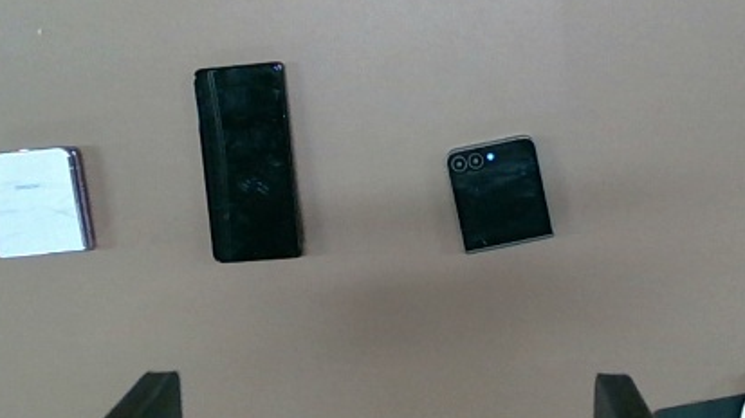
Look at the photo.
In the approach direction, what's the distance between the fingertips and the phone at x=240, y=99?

~39.0 cm

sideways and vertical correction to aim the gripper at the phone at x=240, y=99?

14.1 cm left / 4.9 cm up

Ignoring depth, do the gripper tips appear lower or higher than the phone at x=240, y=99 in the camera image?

lower

